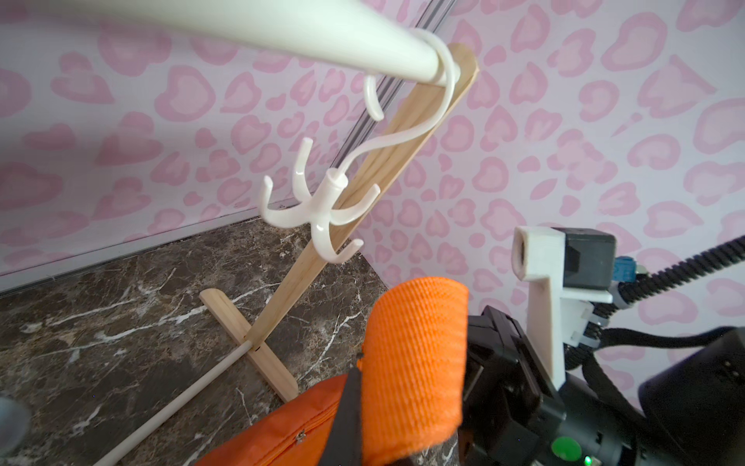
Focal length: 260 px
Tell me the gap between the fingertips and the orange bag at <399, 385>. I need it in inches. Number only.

1.3

